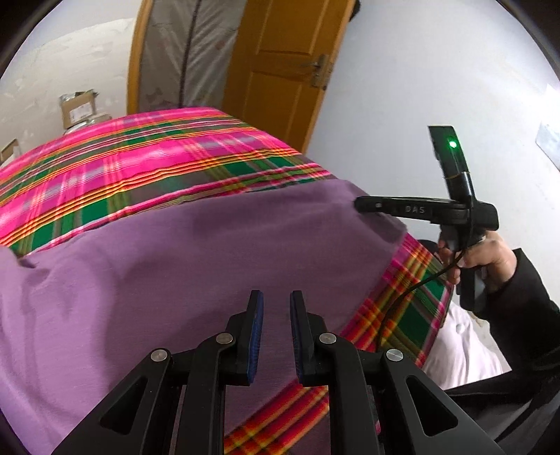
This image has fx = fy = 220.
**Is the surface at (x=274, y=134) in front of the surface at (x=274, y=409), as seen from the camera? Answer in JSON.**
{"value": false}

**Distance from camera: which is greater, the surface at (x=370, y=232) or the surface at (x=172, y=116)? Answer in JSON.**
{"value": "surface at (x=172, y=116)"}

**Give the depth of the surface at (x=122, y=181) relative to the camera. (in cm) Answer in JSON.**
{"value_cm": 21.6}

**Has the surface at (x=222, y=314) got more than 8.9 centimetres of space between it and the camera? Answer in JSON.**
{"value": true}

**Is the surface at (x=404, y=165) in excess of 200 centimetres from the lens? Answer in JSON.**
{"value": false}

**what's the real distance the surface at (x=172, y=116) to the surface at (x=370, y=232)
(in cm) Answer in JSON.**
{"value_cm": 54.0}

